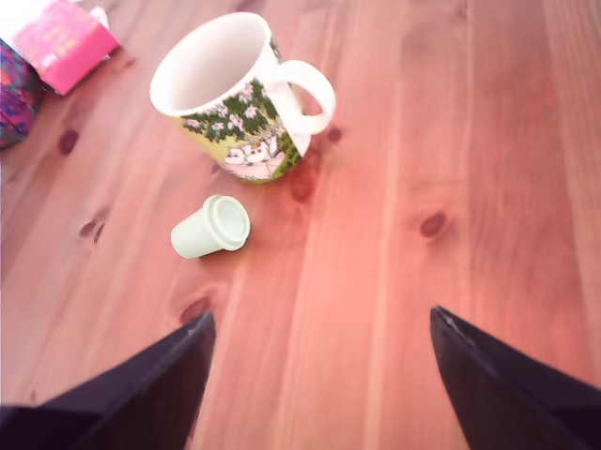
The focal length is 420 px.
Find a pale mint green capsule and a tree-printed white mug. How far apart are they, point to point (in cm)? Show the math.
Pale mint green capsule: at (209, 227), depth ≈ 25.6 cm
Tree-printed white mug: at (235, 95), depth ≈ 23.0 cm
Gap in the image plane ≈ 7.4 cm
Depth gap = 25.6 − 23.0 = 2.6 cm
Total distance = √(gap in the image plane² + depth gap²) = √(7.4² + 2.6²) = 7.8 cm
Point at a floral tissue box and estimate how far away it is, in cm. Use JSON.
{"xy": [14, 95], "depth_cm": 47.2}
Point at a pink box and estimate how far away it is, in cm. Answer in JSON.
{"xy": [64, 38], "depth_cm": 48.8}
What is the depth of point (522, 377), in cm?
8.4
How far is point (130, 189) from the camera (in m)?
0.356
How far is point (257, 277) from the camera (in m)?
0.260
